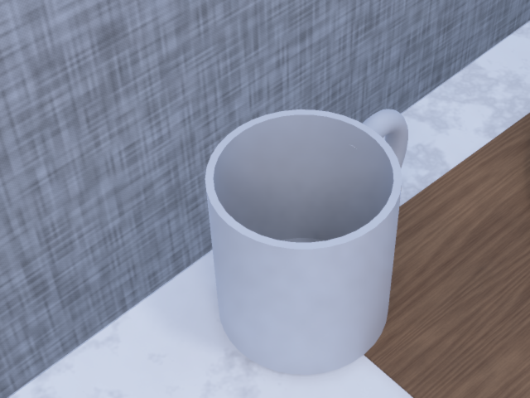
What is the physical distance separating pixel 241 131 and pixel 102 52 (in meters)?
0.239

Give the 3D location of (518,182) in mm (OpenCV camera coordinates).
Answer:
(120, -8, 449)

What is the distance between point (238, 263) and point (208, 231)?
1.382ft

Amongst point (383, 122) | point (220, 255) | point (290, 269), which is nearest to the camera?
point (290, 269)

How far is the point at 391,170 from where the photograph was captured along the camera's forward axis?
35.1cm

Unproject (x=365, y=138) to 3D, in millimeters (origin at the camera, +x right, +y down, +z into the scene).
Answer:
(39, -23, 364)

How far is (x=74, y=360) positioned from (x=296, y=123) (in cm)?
13.2

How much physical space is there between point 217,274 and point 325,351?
0.052 m

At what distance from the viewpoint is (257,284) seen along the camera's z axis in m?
0.344

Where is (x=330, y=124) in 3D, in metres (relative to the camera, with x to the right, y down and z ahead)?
(0.025, -0.029, 0.371)

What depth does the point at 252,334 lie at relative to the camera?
0.370 metres

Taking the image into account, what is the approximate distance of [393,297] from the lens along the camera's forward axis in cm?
40.4

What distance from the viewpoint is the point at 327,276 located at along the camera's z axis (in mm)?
335

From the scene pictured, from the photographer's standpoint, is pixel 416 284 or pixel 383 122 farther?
pixel 416 284

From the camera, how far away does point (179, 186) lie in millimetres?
703

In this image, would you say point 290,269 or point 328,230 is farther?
point 328,230

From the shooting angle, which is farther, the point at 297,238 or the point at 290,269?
the point at 297,238

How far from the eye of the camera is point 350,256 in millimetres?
332

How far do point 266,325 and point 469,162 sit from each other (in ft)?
0.504

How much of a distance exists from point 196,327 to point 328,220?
73mm

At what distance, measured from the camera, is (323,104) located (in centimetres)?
78.6

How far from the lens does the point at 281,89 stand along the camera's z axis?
2.397ft

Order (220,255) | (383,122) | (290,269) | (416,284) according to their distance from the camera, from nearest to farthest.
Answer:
(290,269), (220,255), (383,122), (416,284)
